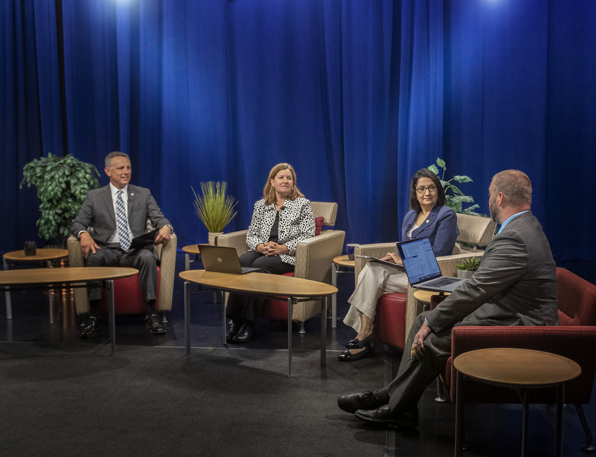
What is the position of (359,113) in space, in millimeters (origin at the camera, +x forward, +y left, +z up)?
(6094, -694, 1289)

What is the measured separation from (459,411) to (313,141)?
485cm

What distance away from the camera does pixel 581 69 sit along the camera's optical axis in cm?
577

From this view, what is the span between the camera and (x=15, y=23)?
6586mm

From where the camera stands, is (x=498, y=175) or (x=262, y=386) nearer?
(x=498, y=175)

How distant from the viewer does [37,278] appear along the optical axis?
3.32 m

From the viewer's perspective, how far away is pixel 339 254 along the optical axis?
4.39 m

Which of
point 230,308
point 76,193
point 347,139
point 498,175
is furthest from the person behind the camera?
point 347,139

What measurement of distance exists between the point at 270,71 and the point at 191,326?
11.9ft

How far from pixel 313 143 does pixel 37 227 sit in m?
3.59

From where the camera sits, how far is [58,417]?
2533 millimetres

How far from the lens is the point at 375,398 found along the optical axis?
2.47m

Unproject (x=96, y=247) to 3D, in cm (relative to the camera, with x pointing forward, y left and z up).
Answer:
(406, 151, -14)

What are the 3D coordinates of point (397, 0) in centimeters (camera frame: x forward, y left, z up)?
(591, -108, 249)

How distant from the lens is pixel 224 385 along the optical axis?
9.52 ft

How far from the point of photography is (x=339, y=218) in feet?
21.1

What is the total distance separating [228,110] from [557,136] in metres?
3.79

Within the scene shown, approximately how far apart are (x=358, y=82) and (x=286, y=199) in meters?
2.45

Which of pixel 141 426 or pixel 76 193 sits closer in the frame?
pixel 141 426

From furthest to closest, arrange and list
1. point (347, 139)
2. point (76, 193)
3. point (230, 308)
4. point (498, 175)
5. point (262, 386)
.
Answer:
point (347, 139) → point (76, 193) → point (230, 308) → point (262, 386) → point (498, 175)

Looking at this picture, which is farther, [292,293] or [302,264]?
[302,264]

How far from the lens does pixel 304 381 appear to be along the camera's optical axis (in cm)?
297

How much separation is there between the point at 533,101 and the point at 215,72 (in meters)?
3.69
